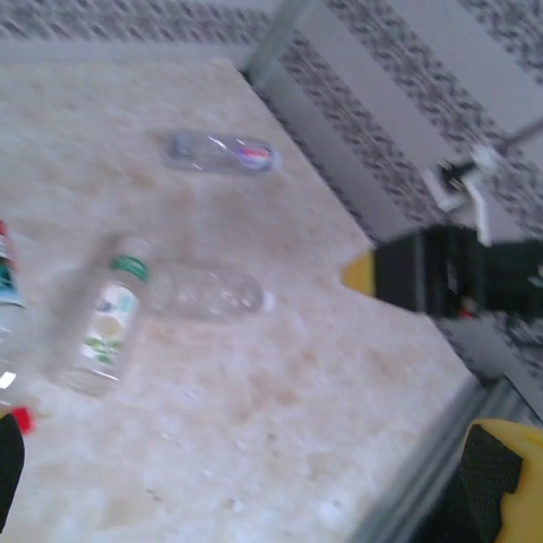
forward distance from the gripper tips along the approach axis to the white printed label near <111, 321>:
26.9 centimeters
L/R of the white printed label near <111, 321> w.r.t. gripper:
left
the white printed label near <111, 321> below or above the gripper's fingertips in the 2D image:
above
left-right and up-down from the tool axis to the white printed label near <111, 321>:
left: 11.6 centimeters, down: 14.0 centimeters
